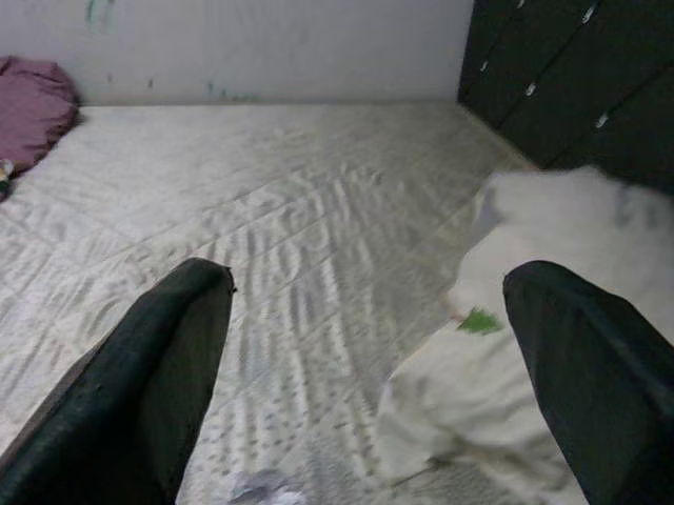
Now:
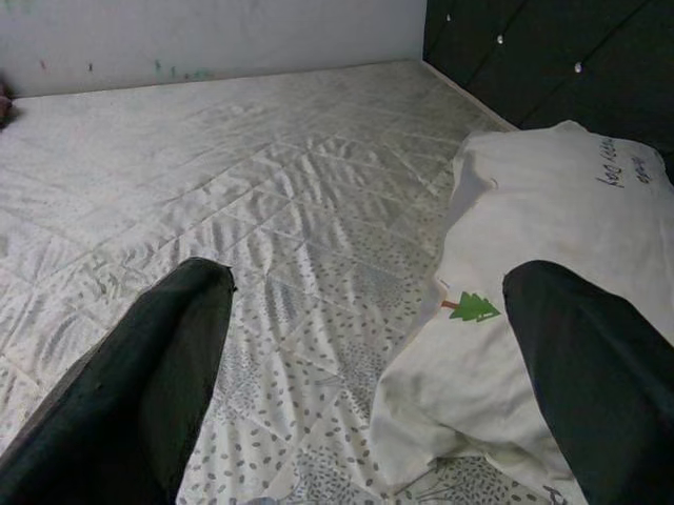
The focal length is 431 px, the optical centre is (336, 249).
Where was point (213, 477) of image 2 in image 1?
[228, 451]
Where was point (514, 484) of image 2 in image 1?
[506, 491]
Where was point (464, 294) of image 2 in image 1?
[474, 309]
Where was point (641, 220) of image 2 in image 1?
[646, 259]
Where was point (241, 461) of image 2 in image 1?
[255, 440]
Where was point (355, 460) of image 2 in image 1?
[358, 452]
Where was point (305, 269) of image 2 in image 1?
[328, 280]
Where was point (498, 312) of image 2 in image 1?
[503, 326]
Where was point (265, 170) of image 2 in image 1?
[299, 189]
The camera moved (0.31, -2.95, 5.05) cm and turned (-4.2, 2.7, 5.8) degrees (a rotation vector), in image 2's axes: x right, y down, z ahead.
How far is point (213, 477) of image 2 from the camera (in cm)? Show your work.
Same point in image 1: (228, 451)
Lens distortion: small
Corrected for the turn = (228, 451) rotated by (4.2, -2.7, -5.8) degrees = (229, 426)
Shift in y = 426 − 477 = -51 px
Pixels from centre = 426 − 249 = 177 px
Depth = (focal length × move down − pixels from centre × move ahead) / shift = (431 × (-2.95) − 177 × 5.05) / (-51) = (-1271.45 − 893.85) / (-51) = -2165.3 / (-51) = 42.5 cm
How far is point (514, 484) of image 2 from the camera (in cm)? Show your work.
Same point in image 1: (506, 491)
Lens distortion: small
Corrected for the turn = (506, 491) rotated by (4.2, -2.7, -5.8) degrees = (498, 431)
Shift in y = 431 − 484 = -53 px
Pixels from centre = 431 − 249 = 182 px
Depth = (focal length × move down − pixels from centre × move ahead) / shift = (431 × (-2.95) − 182 × 5.05) / (-53) = (-1271.45 − 919.1) / (-53) = -2190.55 / (-53) = 41.3 cm
